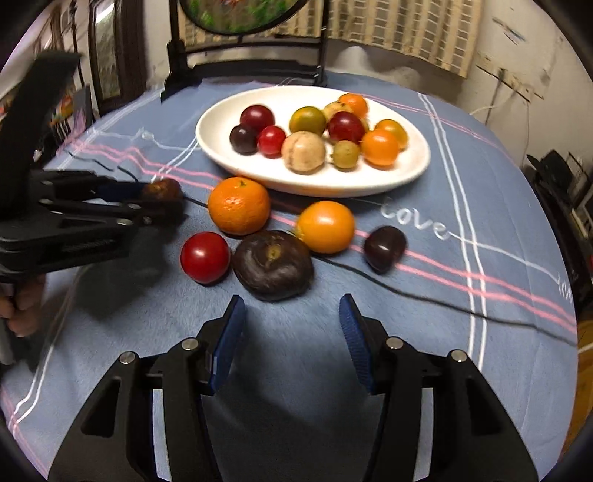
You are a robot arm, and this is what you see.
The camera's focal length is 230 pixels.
Can you tell how far the spot at (x=325, y=380) is from the camera, in metres? Tell me briefly.
Somewhere near 0.106 meters.

how far is it the spot at (x=325, y=380) to the spot at (x=321, y=258)
Give it in metres. Tell me briefly.
0.078 meters or so.

So how far away from us is the spot at (x=337, y=210) in this picture, in metres? Tell me briefly.
Roughly 0.141 meters from the viewpoint.

Estimate depth: the spot at (x=351, y=433). Give it in metres. Answer in a sentence.
I'd say 0.086 meters.

So how far is the spot at (x=258, y=226) from the spot at (x=410, y=243), in metres? Tell me briefly.
Around 0.114 meters.

